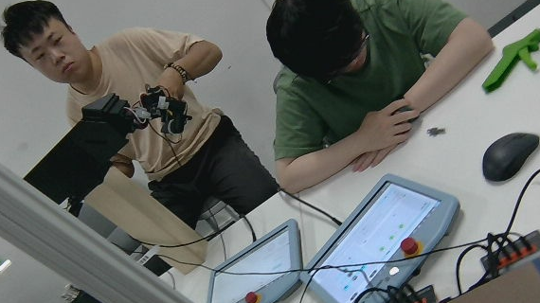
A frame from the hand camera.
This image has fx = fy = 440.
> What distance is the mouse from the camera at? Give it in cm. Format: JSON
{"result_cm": 76.4}
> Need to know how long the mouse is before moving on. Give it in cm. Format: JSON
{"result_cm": 10.1}
